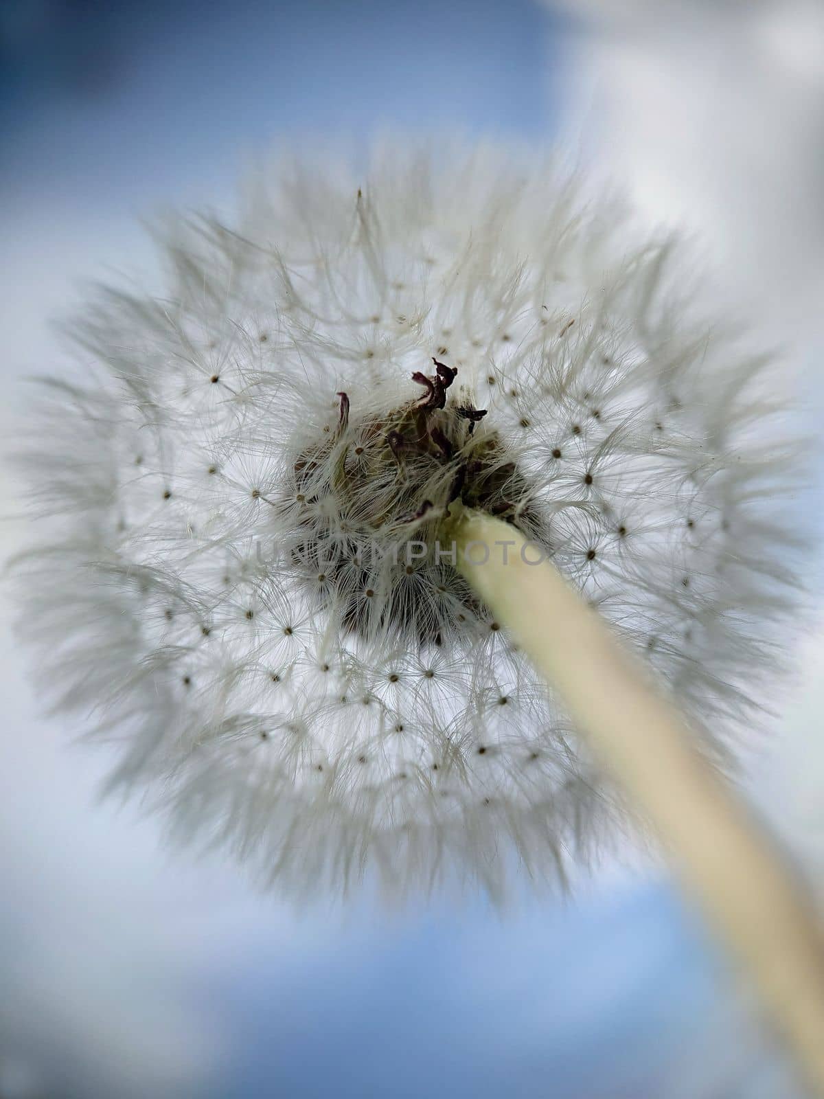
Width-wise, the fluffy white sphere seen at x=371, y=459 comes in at 1.7 in.
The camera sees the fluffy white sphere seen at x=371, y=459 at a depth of 2.9 in.
